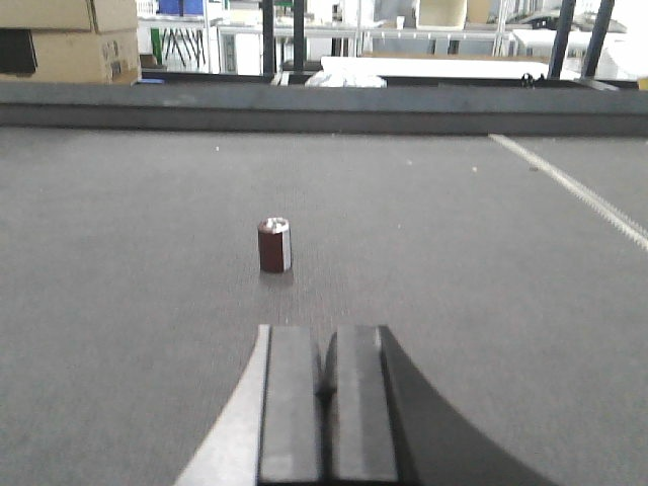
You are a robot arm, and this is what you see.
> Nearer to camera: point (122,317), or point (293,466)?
point (293,466)
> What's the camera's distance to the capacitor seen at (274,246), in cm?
45.8
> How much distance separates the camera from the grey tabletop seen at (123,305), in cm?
43.4
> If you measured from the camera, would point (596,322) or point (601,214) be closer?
point (596,322)
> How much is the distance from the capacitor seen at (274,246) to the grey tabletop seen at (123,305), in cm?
13.8
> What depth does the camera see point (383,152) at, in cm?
85.2
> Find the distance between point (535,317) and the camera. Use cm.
40.8
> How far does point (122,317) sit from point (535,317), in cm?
33.5
